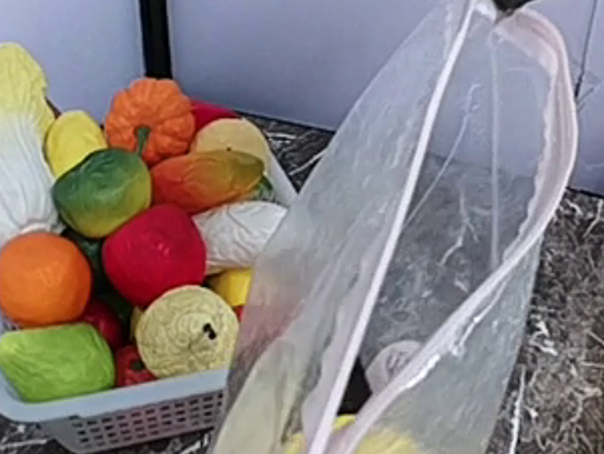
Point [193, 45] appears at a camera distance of 100 cm.
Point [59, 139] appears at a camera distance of 56 cm.
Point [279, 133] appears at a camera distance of 90 cm.
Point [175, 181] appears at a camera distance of 53 cm.
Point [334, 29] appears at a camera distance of 89 cm.
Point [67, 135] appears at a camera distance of 57 cm.
